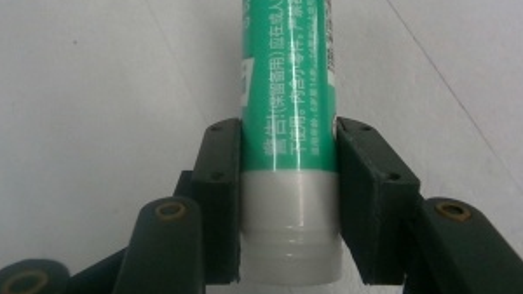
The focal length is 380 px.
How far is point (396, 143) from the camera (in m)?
0.143
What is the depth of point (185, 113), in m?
0.148
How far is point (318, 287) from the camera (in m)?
0.131
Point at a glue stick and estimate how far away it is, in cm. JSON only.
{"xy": [292, 244], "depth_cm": 7.1}
